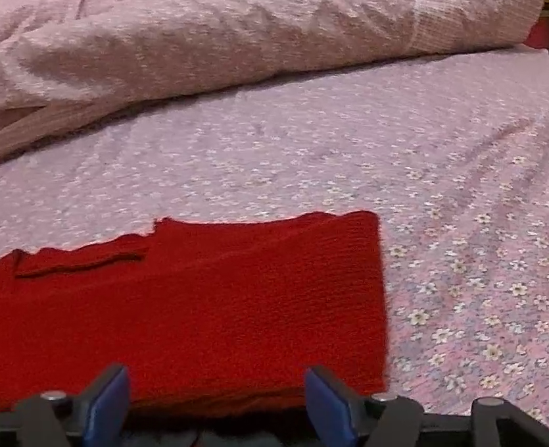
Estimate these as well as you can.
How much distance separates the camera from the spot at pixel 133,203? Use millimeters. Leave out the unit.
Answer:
467
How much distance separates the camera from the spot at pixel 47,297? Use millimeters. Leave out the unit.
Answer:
315
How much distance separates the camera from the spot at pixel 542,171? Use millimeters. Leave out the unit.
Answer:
378
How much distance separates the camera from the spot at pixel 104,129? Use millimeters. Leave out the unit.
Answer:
676
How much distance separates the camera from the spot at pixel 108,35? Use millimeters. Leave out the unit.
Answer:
633
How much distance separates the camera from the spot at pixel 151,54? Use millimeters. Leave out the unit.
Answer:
651
